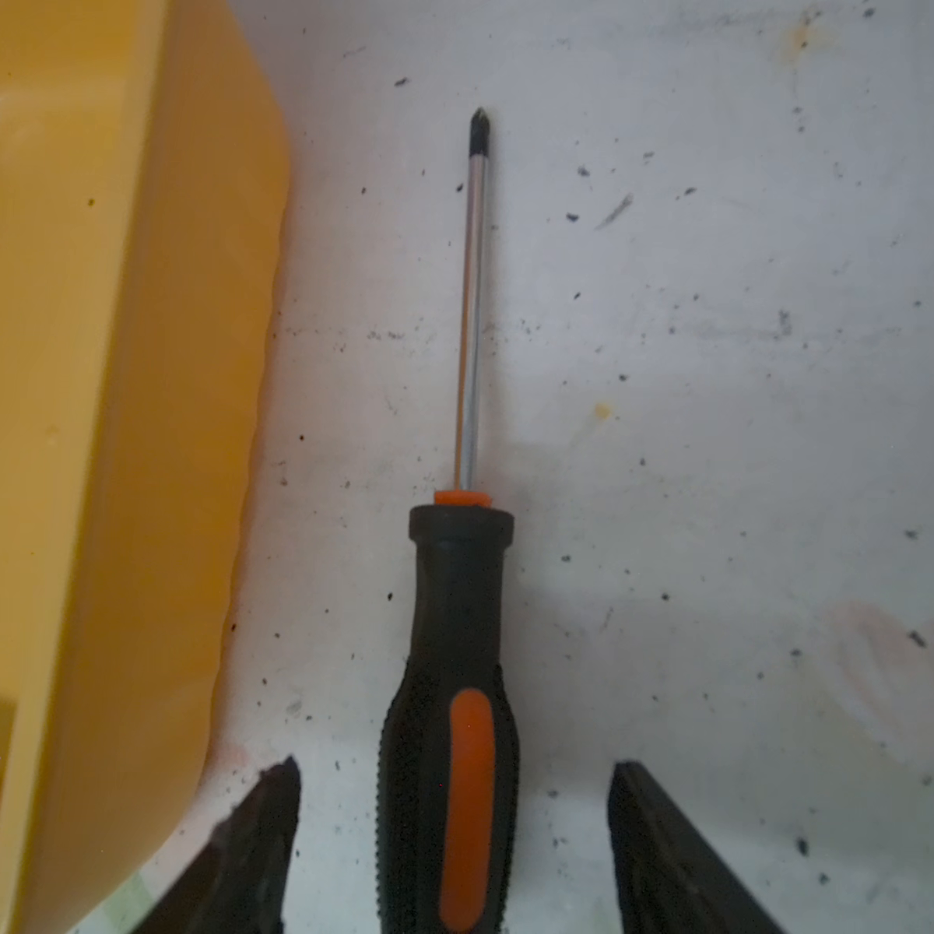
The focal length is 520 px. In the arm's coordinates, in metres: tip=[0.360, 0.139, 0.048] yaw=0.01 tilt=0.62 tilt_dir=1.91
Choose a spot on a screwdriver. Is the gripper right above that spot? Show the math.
Screwdriver: pixel (454, 729)
Where the gripper would land: (453, 781)
Error right in the image: about 0.000 m
Error up in the image: about 0.009 m
Image right, in the arm's axes = (cos(yaw), sin(yaw)) = (cos(0.01), sin(0.01)) = (1.000, 0.010)
Image up, in the arm's axes = (-sin(yaw), cos(yaw)) = (-0.010, 1.000)
Move = error right * image right + error up * image up = 0.000 * (1.000, 0.010) + 0.009 * (-0.010, 1.000) = (0.000, 0.009) m
Target = tip + move = (0.360, 0.139) + (0.000, 0.009) = (0.360, 0.148) m
Distance to move = sqrt(0.000^2 + 0.009^2) = 0.009 m
Lined up (within 0.02 m)? 0.009 < 0.02, so yes
